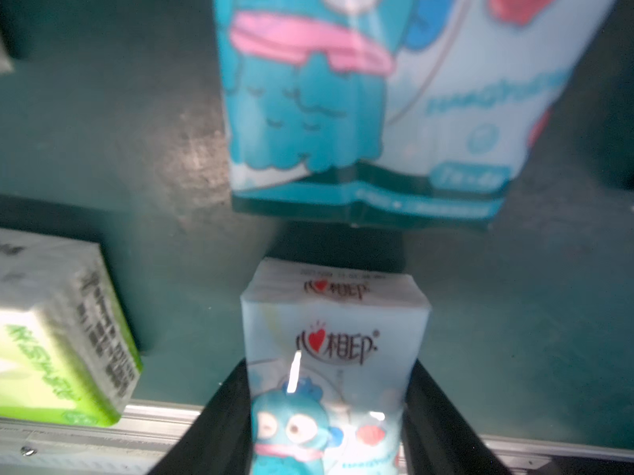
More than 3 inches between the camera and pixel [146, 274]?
Yes.
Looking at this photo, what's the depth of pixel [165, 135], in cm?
Around 6.9 centimeters.
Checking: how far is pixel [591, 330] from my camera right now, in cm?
Around 11.1 centimeters.
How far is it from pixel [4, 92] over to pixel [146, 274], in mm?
Around 59 millimeters.
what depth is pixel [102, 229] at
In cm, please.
Around 8.8 centimeters.
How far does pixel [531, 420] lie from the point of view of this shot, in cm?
Around 16.0 centimeters.
